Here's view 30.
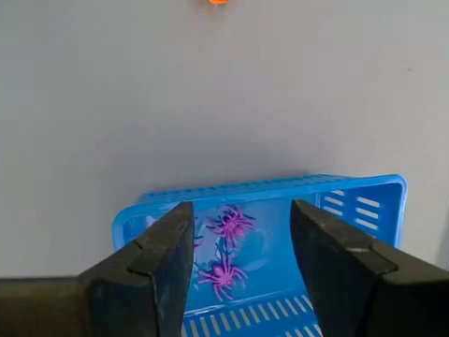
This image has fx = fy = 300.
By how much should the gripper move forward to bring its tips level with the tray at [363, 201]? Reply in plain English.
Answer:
7.0 centimeters from the fingertips.
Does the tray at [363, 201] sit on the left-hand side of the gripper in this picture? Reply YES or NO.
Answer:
NO
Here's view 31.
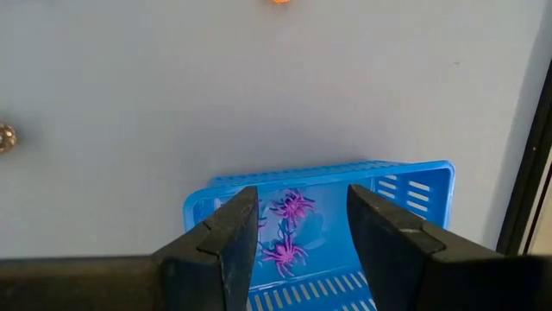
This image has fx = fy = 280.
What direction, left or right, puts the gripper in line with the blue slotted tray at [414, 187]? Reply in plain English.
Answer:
It's right for the blue slotted tray at [414, 187].
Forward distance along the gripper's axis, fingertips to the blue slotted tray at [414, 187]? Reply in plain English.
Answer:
6.9 centimeters or so.
